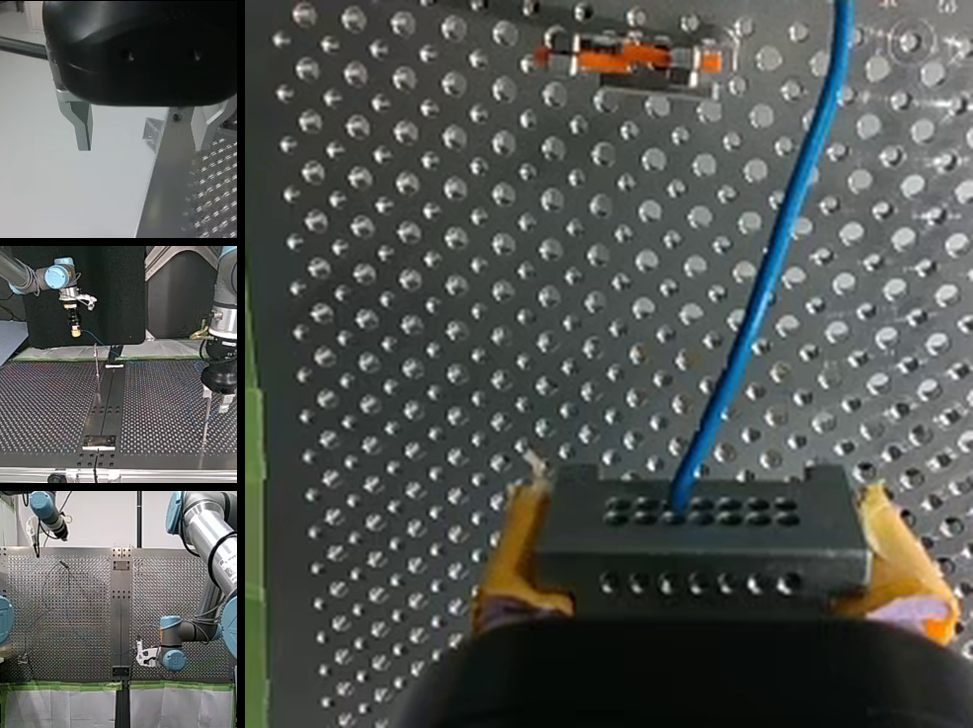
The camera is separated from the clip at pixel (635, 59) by 19.1cm.
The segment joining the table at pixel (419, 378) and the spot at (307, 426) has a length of 6.2cm.
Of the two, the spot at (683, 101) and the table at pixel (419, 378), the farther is the table at pixel (419, 378).
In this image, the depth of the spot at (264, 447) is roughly 44.0cm.
